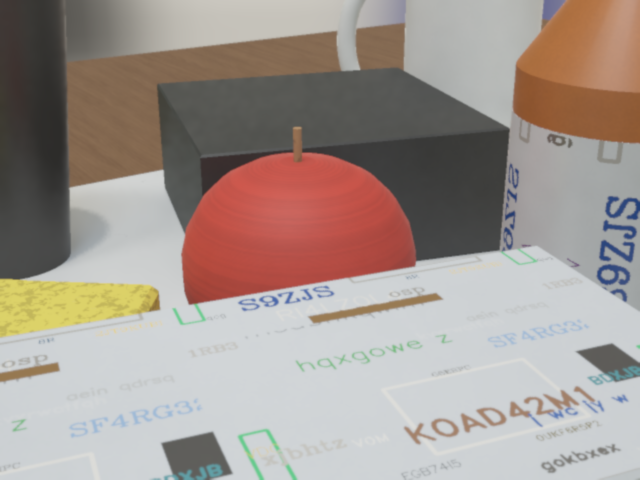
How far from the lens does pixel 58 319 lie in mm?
243

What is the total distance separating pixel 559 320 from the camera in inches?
6.03

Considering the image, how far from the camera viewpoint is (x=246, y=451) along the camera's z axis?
0.391 feet

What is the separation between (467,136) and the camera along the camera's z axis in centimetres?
34.4

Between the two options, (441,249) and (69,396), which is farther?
(441,249)

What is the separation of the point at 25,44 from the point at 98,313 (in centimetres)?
11.6

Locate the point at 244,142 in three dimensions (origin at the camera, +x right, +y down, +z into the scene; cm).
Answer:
(-2.8, -3.6, 33.0)

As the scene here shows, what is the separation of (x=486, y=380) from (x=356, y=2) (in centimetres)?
36.4

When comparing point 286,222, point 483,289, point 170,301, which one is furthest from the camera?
point 170,301

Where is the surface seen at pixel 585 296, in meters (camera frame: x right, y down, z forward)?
(0.048, 0.010, 0.162)

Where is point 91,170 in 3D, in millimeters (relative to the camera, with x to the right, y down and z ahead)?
(-789, -240, 3058)

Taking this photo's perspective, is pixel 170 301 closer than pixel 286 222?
No

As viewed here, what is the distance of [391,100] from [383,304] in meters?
0.242

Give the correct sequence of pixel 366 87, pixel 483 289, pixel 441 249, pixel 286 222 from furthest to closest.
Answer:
pixel 366 87 > pixel 441 249 > pixel 286 222 > pixel 483 289

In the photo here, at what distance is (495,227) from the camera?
1.192ft

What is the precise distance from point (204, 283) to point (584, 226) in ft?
0.352

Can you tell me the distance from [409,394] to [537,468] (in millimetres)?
23

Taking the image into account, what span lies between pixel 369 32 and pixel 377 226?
5490mm

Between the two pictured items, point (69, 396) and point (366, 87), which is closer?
point (69, 396)

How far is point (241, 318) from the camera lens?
0.154 metres

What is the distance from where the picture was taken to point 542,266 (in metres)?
0.174

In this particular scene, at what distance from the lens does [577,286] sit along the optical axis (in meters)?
0.165

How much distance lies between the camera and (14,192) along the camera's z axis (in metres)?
0.328
